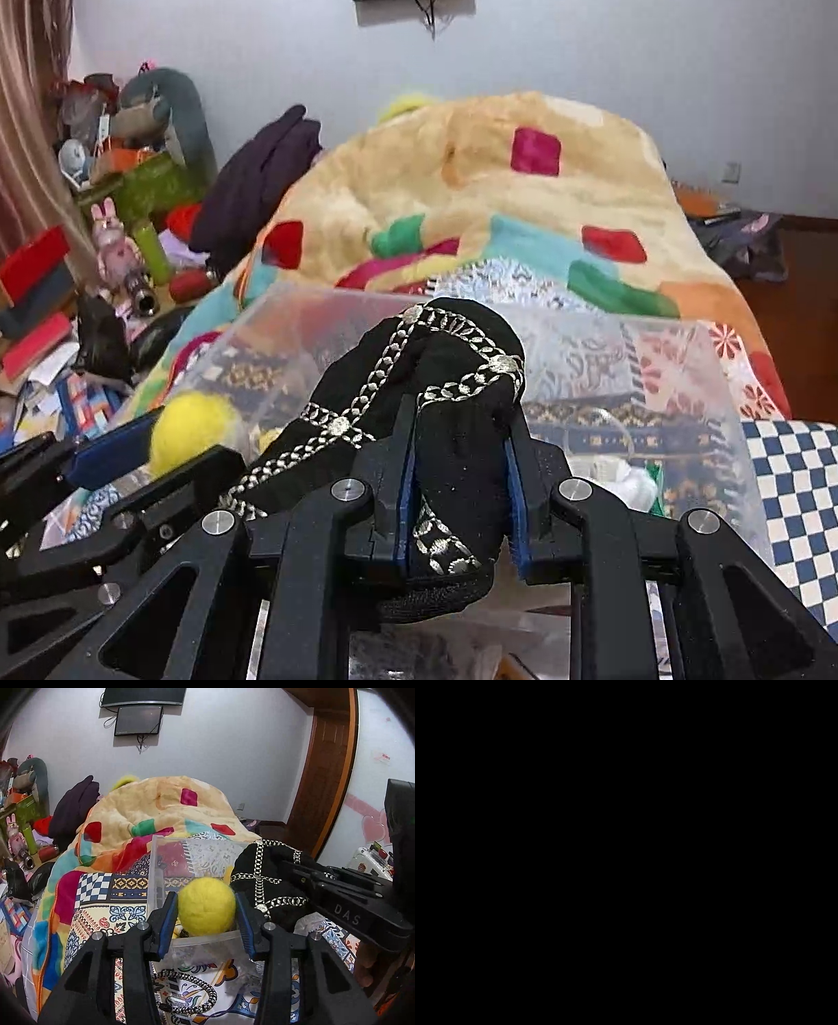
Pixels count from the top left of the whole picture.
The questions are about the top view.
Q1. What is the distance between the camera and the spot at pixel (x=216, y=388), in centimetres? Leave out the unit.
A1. 20.4

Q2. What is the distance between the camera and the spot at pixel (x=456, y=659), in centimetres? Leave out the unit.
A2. 11.4

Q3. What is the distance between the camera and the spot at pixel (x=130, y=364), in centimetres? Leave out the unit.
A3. 65.0

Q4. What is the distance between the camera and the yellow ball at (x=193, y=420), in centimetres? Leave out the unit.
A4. 13.0

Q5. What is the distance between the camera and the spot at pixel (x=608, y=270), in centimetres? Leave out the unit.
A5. 44.3

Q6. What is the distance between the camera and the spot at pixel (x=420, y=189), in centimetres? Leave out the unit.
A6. 66.6

